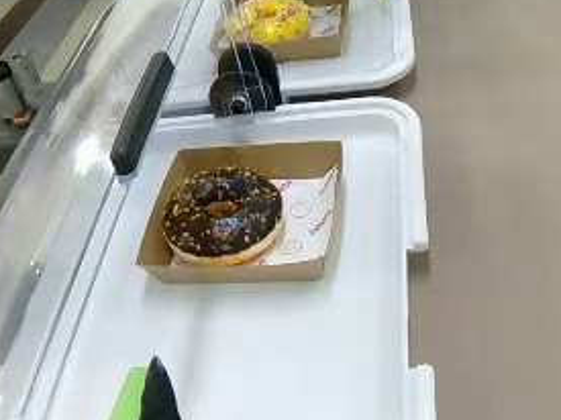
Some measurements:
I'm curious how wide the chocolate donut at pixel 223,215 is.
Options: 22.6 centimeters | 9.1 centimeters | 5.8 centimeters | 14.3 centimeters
9.1 centimeters
